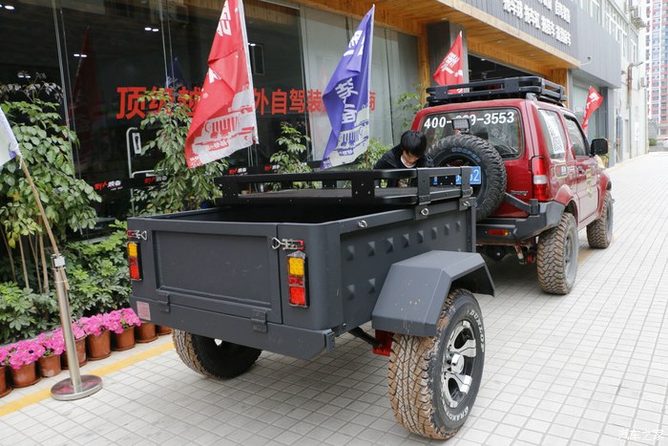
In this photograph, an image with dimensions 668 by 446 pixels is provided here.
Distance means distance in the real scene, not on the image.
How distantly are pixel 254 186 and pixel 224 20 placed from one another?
186 cm

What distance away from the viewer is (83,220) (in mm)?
4875

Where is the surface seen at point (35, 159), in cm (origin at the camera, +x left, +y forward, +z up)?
(248, 452, 52)

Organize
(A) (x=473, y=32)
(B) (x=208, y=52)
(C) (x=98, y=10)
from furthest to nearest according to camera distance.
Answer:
(A) (x=473, y=32) > (B) (x=208, y=52) > (C) (x=98, y=10)

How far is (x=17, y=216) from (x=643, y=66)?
52.8m

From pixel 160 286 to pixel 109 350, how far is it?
193cm

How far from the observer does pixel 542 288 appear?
5.97m

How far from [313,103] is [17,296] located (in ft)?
19.4

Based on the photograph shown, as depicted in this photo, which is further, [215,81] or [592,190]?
[592,190]

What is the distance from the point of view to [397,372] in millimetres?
2994

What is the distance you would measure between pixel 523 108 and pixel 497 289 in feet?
7.11

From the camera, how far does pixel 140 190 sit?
20.3 ft

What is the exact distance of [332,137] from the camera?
7.20 metres

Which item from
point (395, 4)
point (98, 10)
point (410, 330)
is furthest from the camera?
point (395, 4)

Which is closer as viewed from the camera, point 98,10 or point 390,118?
point 98,10

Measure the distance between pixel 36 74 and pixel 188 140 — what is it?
1787 millimetres

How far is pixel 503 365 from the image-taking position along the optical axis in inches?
168

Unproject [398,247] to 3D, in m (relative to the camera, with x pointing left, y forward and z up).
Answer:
(-0.38, 3.24, -0.15)

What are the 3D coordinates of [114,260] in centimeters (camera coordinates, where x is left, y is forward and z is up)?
(216, 537, -37)

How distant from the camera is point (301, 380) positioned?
4.18 m

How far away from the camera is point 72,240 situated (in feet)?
18.8

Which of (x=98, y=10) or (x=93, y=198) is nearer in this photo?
(x=93, y=198)

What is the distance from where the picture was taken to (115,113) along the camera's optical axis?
6285mm
